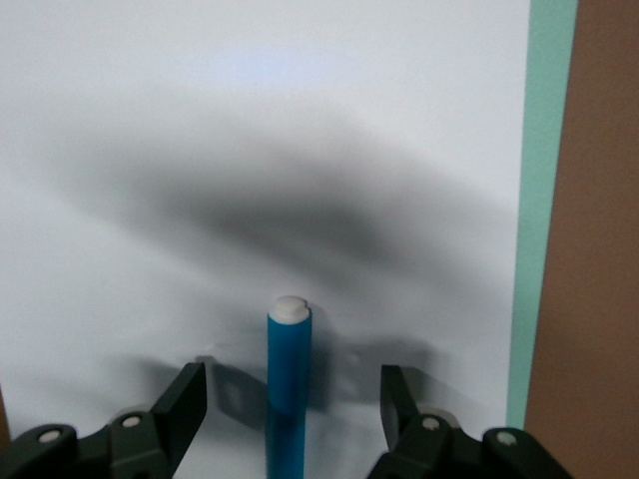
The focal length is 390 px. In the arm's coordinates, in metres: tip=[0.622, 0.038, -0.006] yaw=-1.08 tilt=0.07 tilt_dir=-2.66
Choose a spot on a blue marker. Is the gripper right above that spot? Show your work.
Blue marker: at (287, 389)
Where the gripper would land: (296, 381)
Gap right in the picture ≈ -0.002 m
Gap up in the picture ≈ 0.008 m, after correcting for the viewing angle (in raw pixels, the point is below the landing spot)
Picture right, in the arm's axes = (cos(yaw), sin(yaw)) = (cos(-1.08), sin(-1.08)) = (0.471, -0.882)
Picture up, in the arm's axes = (-sin(yaw), cos(yaw)) = (0.882, 0.471)
Move = gap right × picture right + gap up × picture up = -0.002 × (0.471, -0.882) + 0.008 × (0.882, 0.471) = (0.006, 0.006) m
Target = tip + move = (0.622, 0.038) + (0.006, 0.006) = (0.628, 0.044) m
Distance to move = √(0.006² + 0.006²) = 0.008 m
Lined up (within 0.02 m)? 0.008 < 0.02, so yes
